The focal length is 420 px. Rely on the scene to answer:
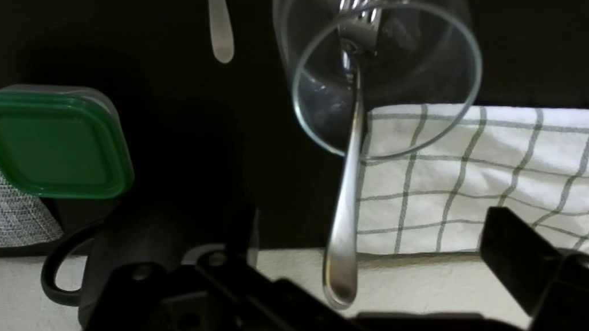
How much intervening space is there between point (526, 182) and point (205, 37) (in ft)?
0.826

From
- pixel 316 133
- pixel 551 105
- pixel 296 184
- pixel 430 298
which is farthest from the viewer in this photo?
pixel 430 298

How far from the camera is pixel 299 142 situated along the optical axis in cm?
31.9

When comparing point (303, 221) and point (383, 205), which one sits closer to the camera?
point (383, 205)

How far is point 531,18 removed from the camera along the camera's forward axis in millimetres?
251

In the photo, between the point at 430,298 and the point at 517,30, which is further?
the point at 430,298

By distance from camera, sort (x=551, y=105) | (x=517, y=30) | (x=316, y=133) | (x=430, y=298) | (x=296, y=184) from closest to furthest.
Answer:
(x=316, y=133) < (x=517, y=30) < (x=551, y=105) < (x=296, y=184) < (x=430, y=298)

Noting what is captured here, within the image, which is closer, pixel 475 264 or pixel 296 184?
pixel 296 184

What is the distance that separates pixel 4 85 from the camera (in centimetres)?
28.4

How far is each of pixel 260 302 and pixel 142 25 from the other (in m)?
0.217

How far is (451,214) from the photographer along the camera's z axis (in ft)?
1.164

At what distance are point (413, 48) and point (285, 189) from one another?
0.172 m

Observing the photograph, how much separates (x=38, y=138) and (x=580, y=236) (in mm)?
417

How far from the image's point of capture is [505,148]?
298mm

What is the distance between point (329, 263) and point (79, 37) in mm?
211

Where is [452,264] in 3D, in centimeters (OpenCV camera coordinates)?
(15.2, 9.5, 40.4)

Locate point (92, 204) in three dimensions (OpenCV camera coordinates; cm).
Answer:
(-17.8, 3.4, 36.8)

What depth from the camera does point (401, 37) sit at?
0.217m

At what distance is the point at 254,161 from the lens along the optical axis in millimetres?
332

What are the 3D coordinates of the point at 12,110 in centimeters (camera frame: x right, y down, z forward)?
(-17.2, -3.3, 25.5)

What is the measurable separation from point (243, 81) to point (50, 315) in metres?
0.289

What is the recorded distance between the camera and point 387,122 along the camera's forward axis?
0.953ft

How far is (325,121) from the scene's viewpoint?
183mm
